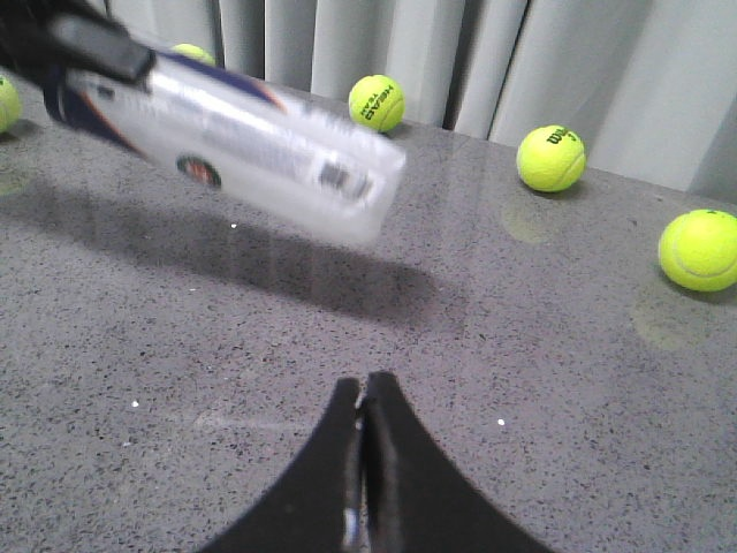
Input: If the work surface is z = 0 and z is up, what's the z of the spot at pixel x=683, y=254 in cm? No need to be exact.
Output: ~4 cm
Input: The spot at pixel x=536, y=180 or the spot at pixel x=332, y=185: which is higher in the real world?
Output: the spot at pixel x=332, y=185
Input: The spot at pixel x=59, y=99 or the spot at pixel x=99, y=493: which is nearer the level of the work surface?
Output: the spot at pixel x=99, y=493
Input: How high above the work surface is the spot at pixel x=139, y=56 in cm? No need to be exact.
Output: ~16 cm
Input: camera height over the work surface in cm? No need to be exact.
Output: ~26 cm
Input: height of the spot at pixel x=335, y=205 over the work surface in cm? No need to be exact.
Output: ~10 cm
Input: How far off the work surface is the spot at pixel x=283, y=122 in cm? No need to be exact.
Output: ~14 cm
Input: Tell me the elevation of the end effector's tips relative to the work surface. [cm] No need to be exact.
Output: ~17 cm
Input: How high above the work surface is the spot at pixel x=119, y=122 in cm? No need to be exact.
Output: ~13 cm
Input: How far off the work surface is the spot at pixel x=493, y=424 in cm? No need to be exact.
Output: ~0 cm
